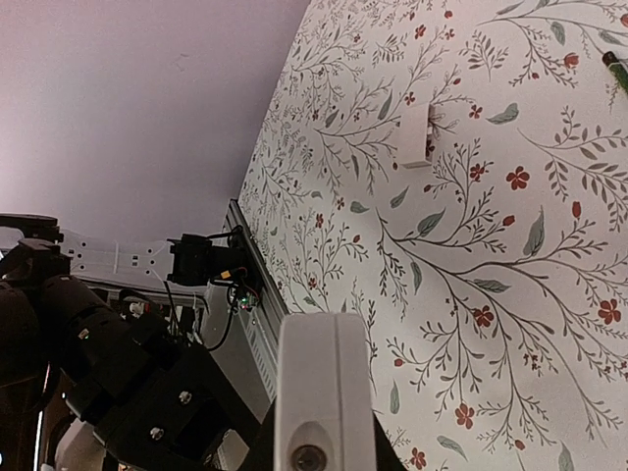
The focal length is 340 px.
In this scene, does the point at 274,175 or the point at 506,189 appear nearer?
the point at 506,189

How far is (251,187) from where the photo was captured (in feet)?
2.18

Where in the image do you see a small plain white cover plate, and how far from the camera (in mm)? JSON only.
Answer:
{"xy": [418, 132], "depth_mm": 268}

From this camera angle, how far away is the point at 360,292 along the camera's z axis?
324 mm

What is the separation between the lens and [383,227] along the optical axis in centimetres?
30.9

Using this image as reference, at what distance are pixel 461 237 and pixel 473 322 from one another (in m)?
0.06

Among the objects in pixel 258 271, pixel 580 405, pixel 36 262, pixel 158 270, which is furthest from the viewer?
pixel 258 271

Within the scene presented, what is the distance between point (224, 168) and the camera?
2.432 feet

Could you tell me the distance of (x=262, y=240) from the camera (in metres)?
0.57

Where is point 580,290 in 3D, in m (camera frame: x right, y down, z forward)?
(0.151, 0.032, 0.148)

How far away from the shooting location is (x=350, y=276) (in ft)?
1.12

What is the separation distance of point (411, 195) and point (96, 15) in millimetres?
676

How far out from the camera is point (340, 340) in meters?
0.07

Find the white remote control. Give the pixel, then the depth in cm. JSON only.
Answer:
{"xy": [318, 373], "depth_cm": 6.4}

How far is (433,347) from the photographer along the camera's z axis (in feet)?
0.78

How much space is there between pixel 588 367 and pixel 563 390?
0.067ft

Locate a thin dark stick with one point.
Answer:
(616, 64)

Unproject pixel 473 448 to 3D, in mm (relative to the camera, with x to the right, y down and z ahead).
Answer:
(38, 52, 64)

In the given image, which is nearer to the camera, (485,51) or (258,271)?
(485,51)

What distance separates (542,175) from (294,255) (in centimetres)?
33.5
